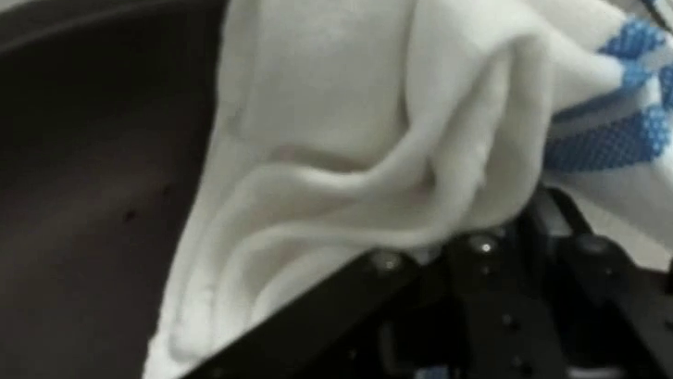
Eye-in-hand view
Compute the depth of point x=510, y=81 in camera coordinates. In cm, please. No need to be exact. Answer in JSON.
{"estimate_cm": 14}

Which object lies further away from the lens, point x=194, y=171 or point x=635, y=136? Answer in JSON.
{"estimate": "point x=194, y=171"}

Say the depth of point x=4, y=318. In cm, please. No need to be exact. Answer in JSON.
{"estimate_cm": 17}

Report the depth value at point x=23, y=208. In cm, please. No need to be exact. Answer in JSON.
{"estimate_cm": 17}

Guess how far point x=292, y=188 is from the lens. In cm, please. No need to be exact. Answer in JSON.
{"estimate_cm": 16}

